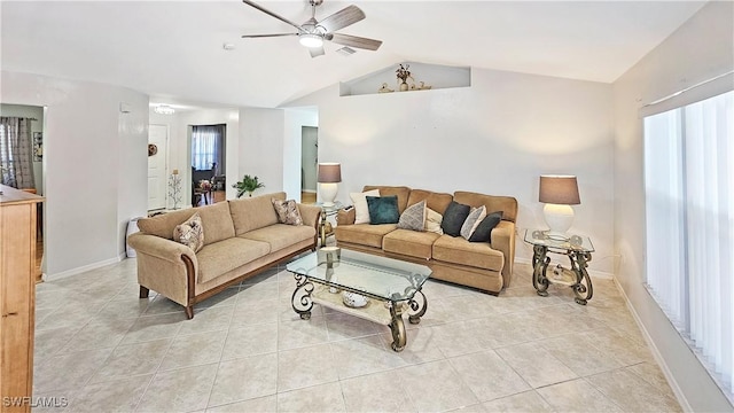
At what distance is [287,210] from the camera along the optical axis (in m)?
4.55

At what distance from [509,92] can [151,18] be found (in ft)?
13.6

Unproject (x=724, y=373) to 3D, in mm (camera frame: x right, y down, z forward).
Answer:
(1723, 805, 1544)

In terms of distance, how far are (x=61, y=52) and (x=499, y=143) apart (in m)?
5.09

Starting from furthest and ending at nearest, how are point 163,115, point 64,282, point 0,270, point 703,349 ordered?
point 163,115
point 64,282
point 703,349
point 0,270

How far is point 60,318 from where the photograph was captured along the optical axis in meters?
2.81

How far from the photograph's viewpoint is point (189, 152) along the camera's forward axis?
7.74m

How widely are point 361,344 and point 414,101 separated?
375 cm

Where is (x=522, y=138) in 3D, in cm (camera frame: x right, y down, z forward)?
(209, -92, 431)

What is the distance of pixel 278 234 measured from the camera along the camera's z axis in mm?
3984

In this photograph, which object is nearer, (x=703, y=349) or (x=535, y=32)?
(x=703, y=349)

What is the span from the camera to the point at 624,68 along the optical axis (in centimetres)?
315

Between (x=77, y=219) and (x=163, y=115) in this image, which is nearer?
(x=77, y=219)

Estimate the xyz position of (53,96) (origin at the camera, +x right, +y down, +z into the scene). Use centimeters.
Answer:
(-355, -124, 363)

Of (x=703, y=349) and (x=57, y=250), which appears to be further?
(x=57, y=250)

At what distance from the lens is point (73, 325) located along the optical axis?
2707mm

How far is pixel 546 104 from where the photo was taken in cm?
414

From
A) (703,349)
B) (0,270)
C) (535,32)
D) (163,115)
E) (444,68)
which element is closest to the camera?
(0,270)

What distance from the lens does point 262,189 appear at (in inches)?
255

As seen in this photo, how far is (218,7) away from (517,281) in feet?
13.9

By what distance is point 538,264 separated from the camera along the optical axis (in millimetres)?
3416

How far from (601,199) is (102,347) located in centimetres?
524

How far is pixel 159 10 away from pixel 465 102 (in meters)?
3.71
